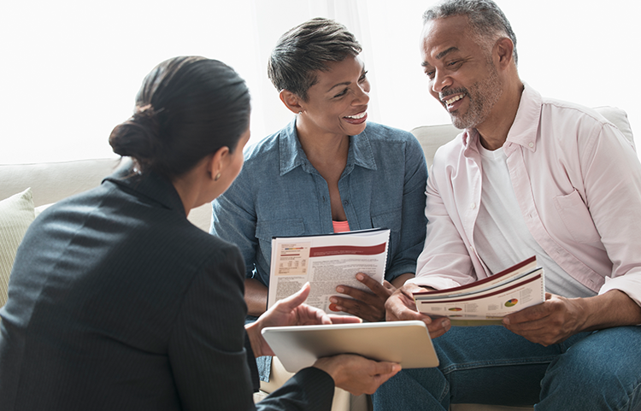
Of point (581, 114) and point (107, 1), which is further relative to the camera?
point (107, 1)

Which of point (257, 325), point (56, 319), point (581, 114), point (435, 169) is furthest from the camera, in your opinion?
point (435, 169)

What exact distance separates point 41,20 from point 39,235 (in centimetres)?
196

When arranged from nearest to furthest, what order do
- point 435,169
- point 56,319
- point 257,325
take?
point 56,319
point 257,325
point 435,169

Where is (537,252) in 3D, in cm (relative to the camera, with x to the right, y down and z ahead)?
(60, 13, 144)

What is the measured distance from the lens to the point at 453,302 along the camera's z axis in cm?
107

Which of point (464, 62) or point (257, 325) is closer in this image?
point (257, 325)

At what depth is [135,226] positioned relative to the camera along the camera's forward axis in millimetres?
757

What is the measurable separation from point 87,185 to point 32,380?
134 cm

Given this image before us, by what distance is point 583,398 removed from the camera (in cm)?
107

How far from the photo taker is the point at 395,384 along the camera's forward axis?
1331 mm

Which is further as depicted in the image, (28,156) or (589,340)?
(28,156)

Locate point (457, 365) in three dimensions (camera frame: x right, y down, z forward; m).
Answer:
(0.34, 0.39, 1.29)

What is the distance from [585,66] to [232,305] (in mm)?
2564

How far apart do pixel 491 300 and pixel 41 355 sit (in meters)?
0.78

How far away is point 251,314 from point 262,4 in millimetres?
1597

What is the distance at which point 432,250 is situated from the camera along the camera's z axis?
1.58 m

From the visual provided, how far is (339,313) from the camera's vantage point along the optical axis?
1.47 meters

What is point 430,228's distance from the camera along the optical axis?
1.65 metres

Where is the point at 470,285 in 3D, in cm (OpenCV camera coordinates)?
(29, 16, 101)

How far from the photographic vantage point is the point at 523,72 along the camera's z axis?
2.69 meters

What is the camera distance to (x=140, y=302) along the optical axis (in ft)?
2.36

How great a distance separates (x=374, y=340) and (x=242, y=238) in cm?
82
